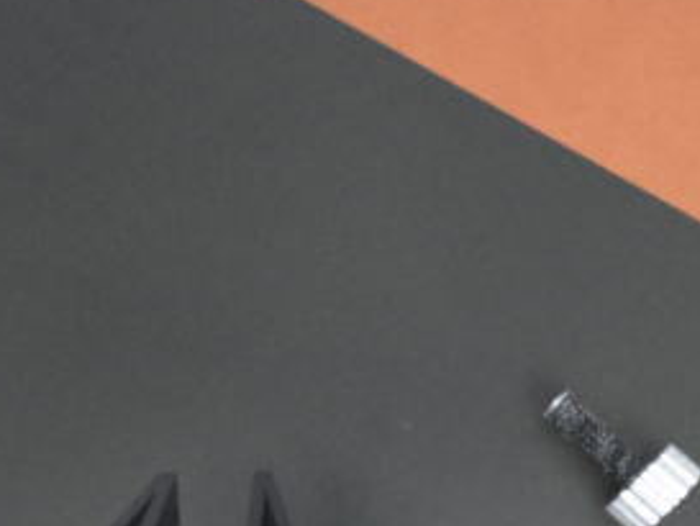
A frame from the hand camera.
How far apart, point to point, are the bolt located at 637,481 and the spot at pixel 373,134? About 14.2 cm
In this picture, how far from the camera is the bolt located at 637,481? About 19.5 cm
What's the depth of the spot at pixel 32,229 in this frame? About 26.4 cm
